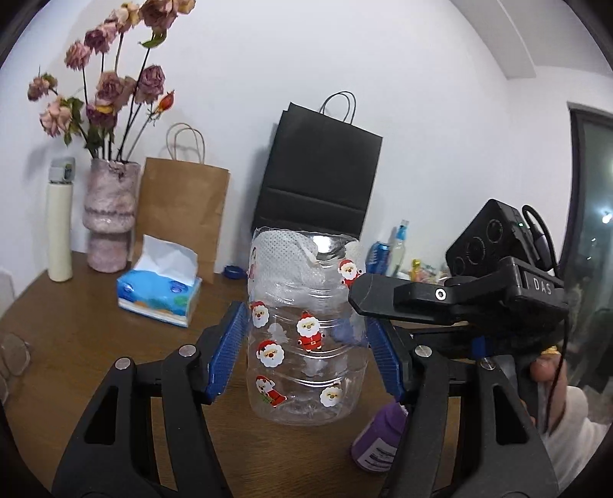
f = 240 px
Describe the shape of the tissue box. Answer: The tissue box is rectangular.
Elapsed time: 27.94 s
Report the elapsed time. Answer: 27.94 s
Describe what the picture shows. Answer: A gripper holds a clear container with Santa stickers above a brown table, with a vase of flowers, paper bags and a tissue box behind it.
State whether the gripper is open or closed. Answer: The gripper is closed around a clear container.
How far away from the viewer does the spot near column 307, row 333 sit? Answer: 100 mm
